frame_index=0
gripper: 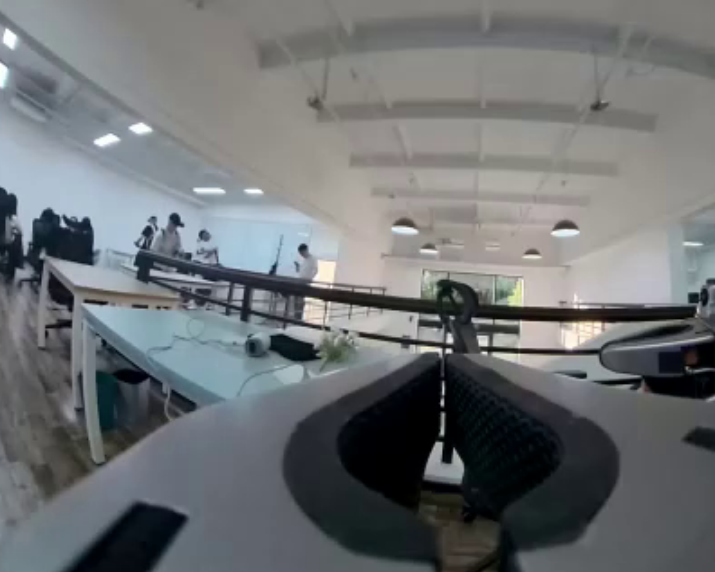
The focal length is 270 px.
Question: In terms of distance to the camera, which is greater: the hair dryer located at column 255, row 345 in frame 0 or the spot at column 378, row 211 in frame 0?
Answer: The spot at column 378, row 211 in frame 0

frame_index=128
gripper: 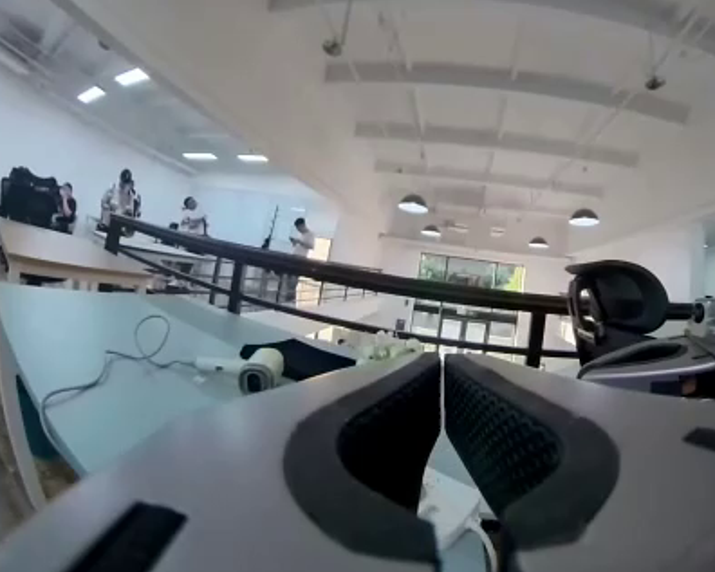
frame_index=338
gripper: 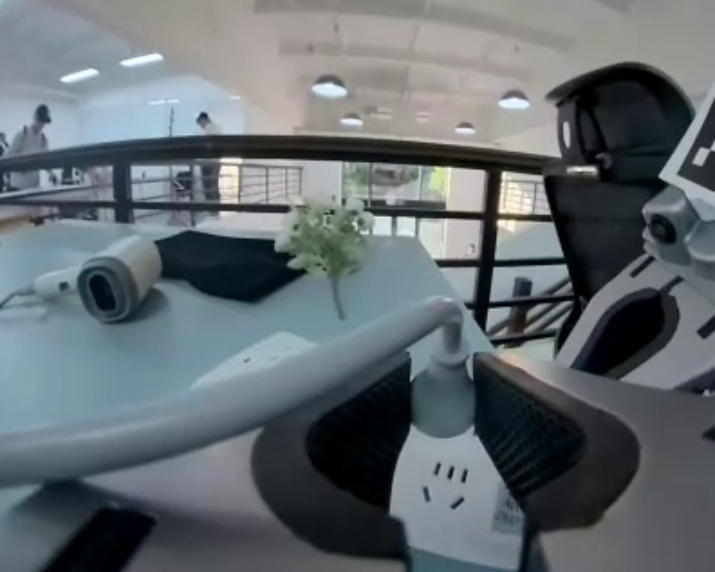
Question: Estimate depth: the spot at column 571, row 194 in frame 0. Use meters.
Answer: Roughly 4.48 m

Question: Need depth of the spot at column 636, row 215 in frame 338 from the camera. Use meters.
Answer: Roughly 0.28 m

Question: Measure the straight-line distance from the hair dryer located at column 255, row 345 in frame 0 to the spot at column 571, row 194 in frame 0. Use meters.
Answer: Roughly 6.41 m

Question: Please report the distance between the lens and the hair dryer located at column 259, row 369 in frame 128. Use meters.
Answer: Roughly 0.54 m

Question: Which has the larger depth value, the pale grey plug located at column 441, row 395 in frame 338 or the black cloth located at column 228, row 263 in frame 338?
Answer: The black cloth

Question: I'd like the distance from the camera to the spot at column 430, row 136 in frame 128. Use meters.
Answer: Roughly 4.25 m

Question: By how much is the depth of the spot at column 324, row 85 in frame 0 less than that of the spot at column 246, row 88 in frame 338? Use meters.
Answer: 1.31 m

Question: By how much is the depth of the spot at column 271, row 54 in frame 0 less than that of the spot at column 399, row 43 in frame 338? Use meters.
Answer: 0.95 m

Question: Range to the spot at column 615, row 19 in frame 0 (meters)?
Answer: Roughly 0.97 m

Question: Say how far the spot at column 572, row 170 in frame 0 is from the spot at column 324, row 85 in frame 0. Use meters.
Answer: Roughly 4.57 m

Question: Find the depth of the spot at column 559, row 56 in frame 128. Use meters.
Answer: Roughly 1.82 m

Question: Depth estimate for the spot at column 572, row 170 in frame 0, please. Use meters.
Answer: Roughly 3.66 m

